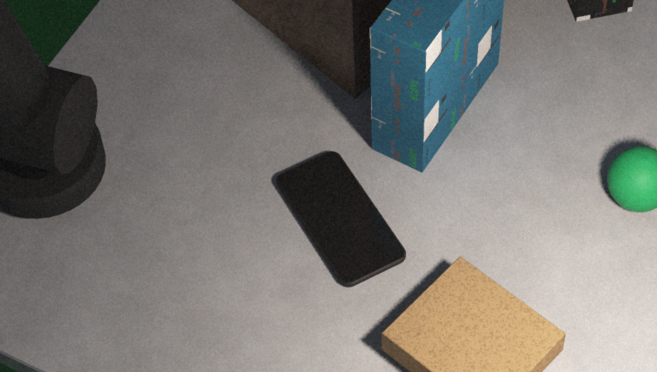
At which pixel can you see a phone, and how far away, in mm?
[341, 218], 1626 mm

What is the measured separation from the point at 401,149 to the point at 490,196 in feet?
0.34

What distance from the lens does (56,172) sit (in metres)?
1.59

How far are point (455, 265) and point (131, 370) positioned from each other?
1.084 ft

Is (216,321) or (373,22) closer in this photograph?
(216,321)

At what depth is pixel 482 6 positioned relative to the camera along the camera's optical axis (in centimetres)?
160.0

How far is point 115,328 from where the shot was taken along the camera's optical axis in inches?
61.83

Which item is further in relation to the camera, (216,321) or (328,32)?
(328,32)

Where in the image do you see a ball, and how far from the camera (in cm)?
[634, 179], 158.0 cm

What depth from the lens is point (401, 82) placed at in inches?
61.49

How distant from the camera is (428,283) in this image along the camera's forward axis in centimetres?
158.9

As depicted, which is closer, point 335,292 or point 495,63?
point 335,292

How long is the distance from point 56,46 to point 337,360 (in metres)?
1.33

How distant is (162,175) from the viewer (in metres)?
1.67

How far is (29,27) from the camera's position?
107.87 inches

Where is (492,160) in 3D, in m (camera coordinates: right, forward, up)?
(0.172, 1.672, 0.027)

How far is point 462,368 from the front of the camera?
58.87 inches

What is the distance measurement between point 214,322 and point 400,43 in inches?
12.98

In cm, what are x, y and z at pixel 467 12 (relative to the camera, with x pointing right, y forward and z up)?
(13.6, 156.6, 17.0)
